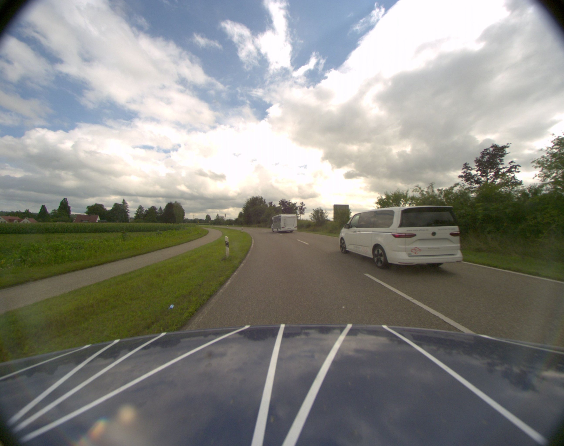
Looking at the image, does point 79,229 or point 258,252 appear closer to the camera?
point 258,252

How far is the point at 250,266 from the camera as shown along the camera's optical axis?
308 inches

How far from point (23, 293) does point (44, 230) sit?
193 ft

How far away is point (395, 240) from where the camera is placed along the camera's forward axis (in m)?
5.24

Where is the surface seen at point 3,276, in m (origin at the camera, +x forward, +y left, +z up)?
(6.95, 9.82, -1.79)

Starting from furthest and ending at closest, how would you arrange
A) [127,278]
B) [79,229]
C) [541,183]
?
[79,229] → [541,183] → [127,278]

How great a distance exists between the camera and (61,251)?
31.0 ft

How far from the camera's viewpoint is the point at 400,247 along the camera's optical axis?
4.96 meters

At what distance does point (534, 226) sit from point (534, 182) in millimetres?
1754

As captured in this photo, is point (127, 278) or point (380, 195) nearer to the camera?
point (127, 278)

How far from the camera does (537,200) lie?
736cm

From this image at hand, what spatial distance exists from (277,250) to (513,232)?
10950 millimetres

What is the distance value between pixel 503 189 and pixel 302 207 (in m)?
45.1

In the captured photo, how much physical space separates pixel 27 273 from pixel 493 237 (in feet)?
46.9

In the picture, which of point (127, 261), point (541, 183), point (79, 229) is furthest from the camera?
point (79, 229)

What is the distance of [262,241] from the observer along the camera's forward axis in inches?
705

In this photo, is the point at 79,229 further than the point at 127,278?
Yes

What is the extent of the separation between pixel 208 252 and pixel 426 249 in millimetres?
10744

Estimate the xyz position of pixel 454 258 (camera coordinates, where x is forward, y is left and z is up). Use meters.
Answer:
(4.02, -3.47, -0.68)

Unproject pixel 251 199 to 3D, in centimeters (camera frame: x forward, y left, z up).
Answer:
(7741, 1232, 987)

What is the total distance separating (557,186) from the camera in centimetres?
679

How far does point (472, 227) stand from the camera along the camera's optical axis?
408 cm

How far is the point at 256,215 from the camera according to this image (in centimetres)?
6919
